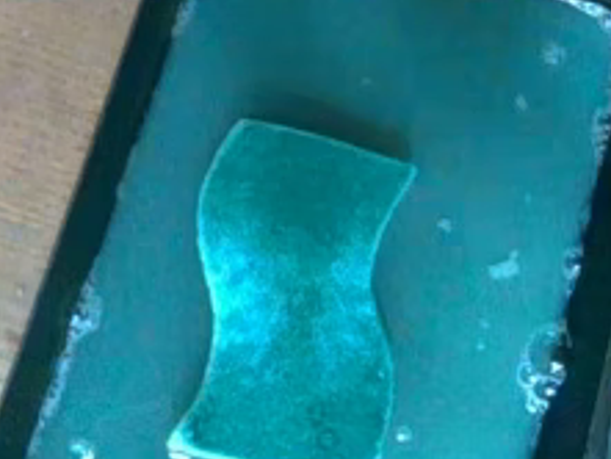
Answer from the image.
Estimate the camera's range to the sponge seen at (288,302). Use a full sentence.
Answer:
The distance from the camera to the sponge seen at (288,302) is 30.6 centimeters.
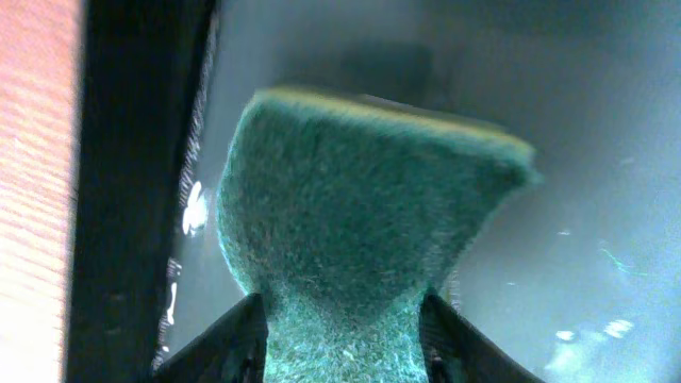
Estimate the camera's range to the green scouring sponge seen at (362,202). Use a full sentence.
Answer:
The distance from the camera to the green scouring sponge seen at (362,202) is 8.4 centimeters.
